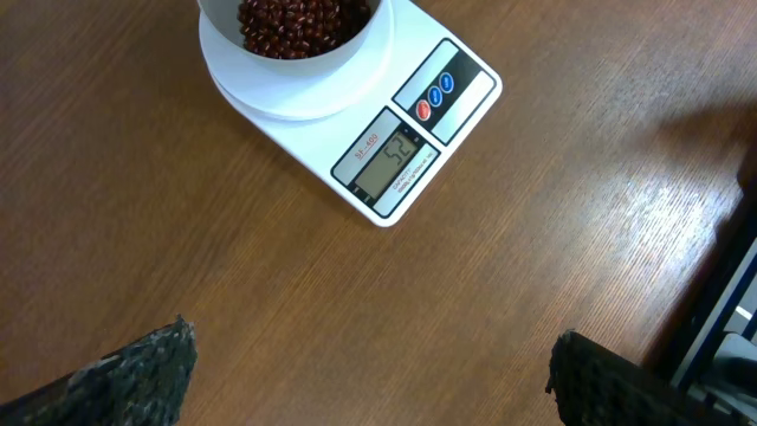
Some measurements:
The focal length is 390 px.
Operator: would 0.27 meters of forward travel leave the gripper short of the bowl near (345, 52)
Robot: No
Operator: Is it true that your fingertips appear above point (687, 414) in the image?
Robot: Yes.
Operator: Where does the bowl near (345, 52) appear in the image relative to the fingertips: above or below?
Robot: The bowl near (345, 52) appears above the fingertips in the image.
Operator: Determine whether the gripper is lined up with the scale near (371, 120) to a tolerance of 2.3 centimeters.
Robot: Yes
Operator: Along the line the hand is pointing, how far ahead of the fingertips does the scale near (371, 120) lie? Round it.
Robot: Around 22 centimeters forward.
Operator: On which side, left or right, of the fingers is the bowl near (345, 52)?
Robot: From what I can see, left.
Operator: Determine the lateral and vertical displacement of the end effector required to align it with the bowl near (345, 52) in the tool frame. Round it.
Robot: You'd move 2 centimeters left and 6 centimeters up.
